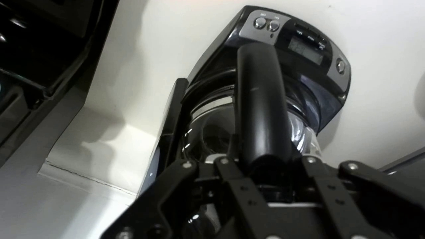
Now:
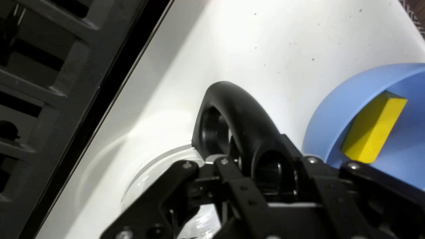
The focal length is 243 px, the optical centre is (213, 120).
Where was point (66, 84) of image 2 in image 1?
out of view
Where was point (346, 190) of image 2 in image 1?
on the gripper
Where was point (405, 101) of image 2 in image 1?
out of view
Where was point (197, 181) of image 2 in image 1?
on the gripper
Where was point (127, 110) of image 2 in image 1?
out of view
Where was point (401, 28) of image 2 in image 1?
out of view
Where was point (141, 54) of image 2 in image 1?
out of view
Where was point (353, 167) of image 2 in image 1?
on the gripper
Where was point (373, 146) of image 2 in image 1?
out of view
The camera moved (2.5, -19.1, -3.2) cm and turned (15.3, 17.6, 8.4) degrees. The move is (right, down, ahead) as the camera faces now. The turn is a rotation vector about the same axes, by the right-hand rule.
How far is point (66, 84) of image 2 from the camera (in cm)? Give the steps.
In image 1: out of view, so can't triangulate
Depth: about 16.2 cm
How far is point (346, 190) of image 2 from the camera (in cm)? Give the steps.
In image 1: it moves with the camera, so can't triangulate
Depth: about 9.6 cm
